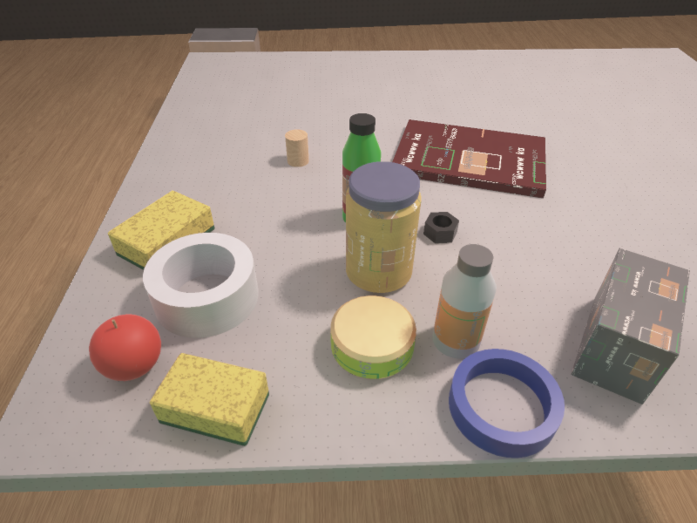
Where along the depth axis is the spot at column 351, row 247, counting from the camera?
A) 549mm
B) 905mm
A
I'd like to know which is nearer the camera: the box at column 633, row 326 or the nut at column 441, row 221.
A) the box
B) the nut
A
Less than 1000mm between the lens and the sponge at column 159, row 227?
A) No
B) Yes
B
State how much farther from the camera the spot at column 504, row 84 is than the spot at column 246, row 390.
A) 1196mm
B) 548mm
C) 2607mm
B
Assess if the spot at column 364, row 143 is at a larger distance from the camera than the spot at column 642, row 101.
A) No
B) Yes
A
